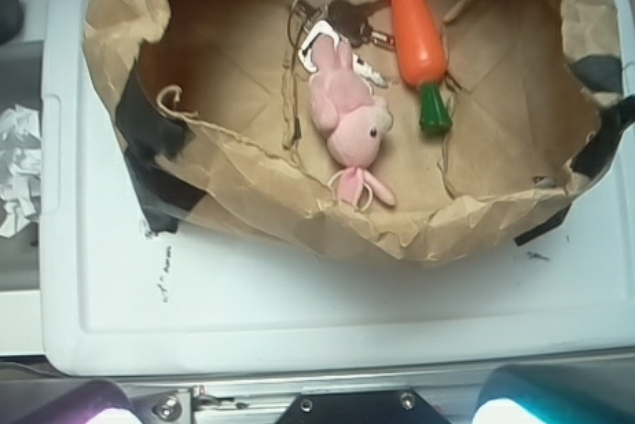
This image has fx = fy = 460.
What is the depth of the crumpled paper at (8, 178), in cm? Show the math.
Physical span ≈ 9.5 cm
Opposite edges: (8, 108), (8, 237)
Apparent span = 237 - 108 = 129 px
Depth = focal length * physical span / apparent span = 460 * 9.5 / 129 = 33.9 cm
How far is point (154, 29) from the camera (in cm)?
19.0
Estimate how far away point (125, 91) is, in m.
0.174
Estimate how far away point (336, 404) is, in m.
0.267
